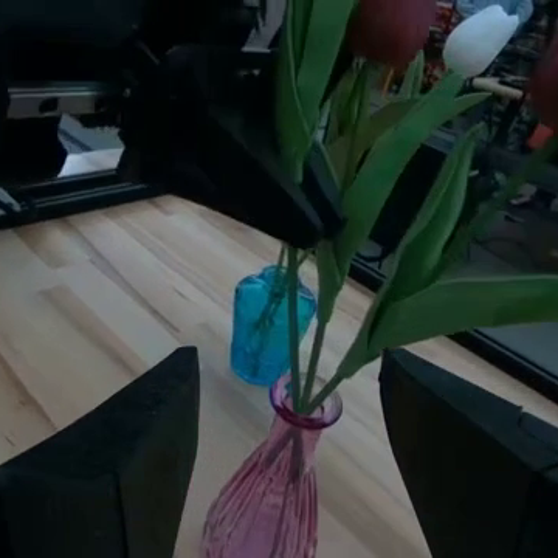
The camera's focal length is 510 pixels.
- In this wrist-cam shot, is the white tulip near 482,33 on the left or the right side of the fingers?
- right
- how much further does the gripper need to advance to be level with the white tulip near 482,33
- 261 millimetres
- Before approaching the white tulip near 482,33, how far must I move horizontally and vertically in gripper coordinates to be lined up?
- right 139 millimetres / up 92 millimetres
